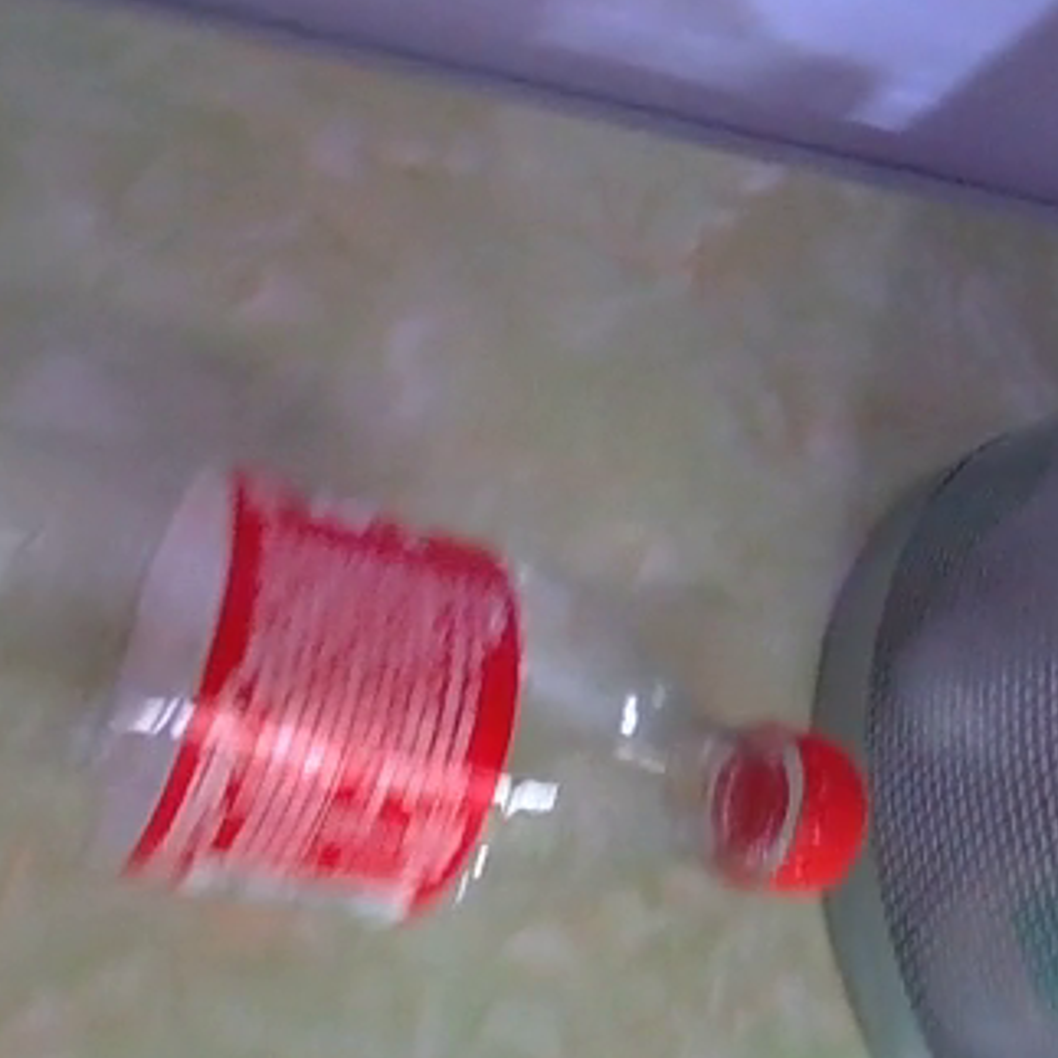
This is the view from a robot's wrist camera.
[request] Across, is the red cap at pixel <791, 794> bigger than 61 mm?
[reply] no
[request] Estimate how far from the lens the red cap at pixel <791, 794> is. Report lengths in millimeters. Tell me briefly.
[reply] The red cap at pixel <791, 794> is at a depth of 227 mm.
